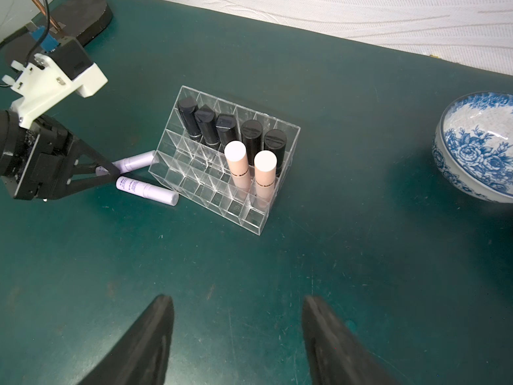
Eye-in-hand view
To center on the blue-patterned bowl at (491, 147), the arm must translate right.
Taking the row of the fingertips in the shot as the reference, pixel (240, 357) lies below it.
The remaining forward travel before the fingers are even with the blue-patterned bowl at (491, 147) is 18.3cm.
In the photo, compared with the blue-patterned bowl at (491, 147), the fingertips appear lower.
